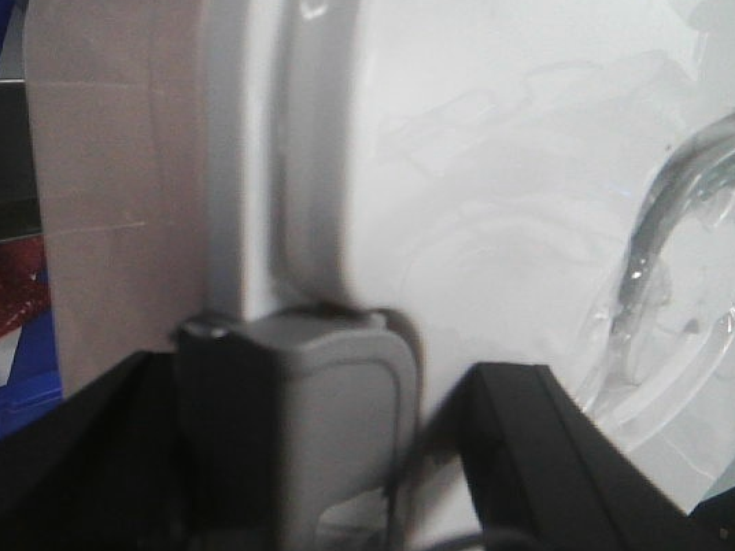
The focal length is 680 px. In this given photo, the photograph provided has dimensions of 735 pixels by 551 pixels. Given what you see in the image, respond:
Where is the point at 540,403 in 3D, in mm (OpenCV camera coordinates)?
(25, 18, 99)

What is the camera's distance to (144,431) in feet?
0.285

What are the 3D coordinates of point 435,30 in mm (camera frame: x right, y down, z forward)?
(9, -32, 89)

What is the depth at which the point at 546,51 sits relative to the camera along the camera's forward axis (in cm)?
10.5

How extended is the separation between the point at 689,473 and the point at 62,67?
9.18 inches

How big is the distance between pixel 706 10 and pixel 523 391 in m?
0.087

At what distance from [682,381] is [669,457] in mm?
35

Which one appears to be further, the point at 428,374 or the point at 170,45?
the point at 428,374

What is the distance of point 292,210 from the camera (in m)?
0.088

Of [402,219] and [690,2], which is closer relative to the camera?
[402,219]

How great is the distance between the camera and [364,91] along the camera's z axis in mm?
82

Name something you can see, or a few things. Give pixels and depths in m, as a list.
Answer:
- pinkish side wall (114, 193): 0.100 m
- recessed handle (702, 235): 0.170 m

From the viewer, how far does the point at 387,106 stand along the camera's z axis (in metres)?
0.086

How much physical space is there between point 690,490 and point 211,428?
216mm

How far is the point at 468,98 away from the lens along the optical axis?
3.84 inches

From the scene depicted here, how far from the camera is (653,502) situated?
0.249 ft

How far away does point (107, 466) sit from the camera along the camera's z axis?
8.0 centimetres

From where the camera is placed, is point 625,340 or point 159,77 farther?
point 625,340
